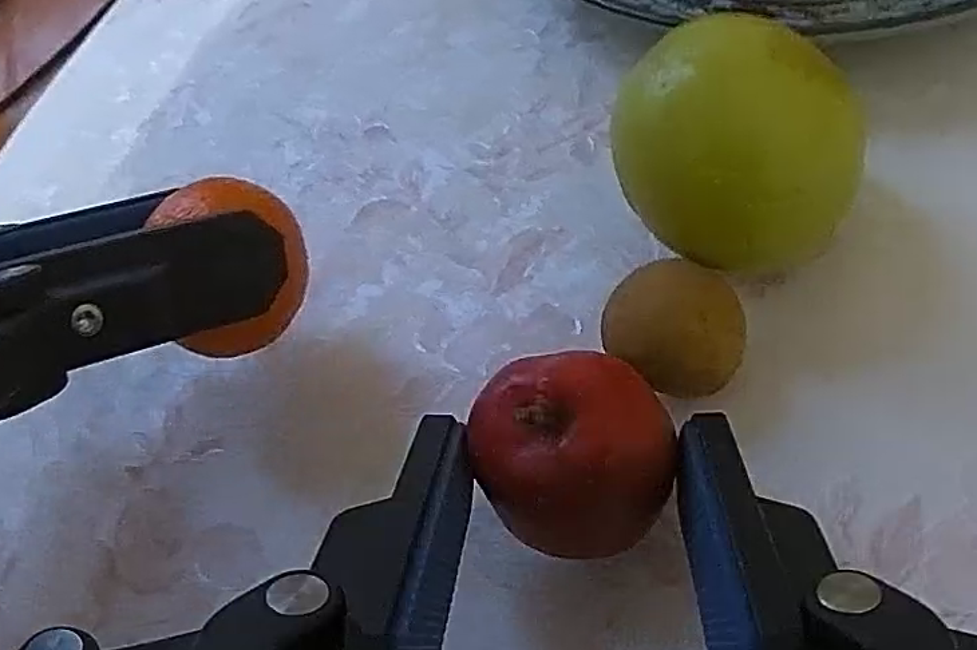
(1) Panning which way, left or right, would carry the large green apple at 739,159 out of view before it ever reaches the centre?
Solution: left
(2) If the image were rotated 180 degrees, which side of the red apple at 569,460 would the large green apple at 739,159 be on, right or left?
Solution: left
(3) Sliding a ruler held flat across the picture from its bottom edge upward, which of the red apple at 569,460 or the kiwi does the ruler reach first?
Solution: the red apple
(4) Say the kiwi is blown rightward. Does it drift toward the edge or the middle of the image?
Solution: the edge
